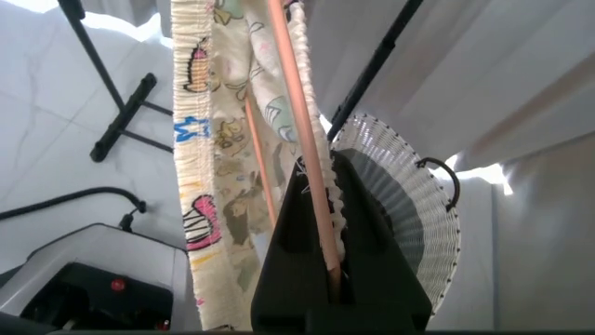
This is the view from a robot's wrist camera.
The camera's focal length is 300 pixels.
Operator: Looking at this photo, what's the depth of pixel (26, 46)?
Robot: ~113.7 centimetres
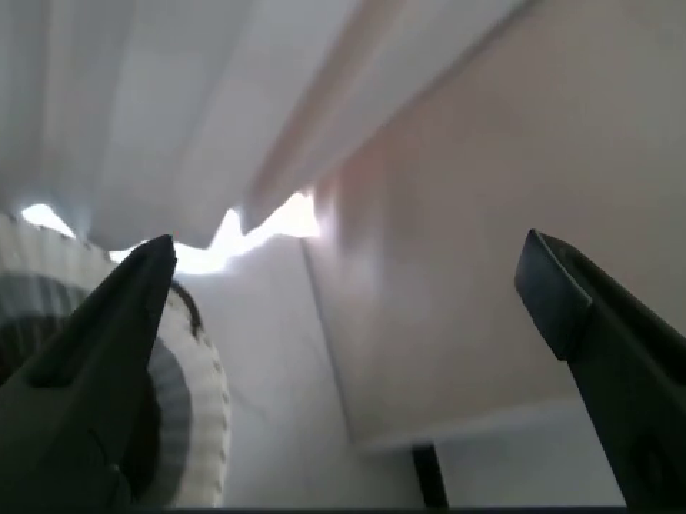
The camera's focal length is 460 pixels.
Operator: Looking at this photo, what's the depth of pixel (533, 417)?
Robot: ~88.1 centimetres
